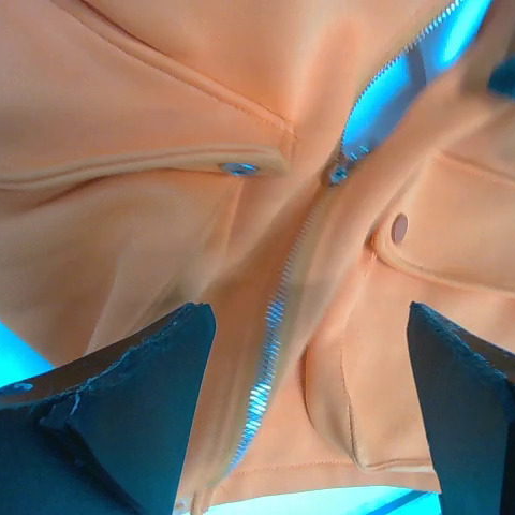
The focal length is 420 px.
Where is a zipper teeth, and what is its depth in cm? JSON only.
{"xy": [274, 342], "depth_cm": 18.6}
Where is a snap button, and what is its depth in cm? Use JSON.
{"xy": [399, 227], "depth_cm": 21.8}
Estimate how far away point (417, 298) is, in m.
0.24
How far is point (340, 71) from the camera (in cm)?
18.3
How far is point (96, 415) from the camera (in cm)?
7.3
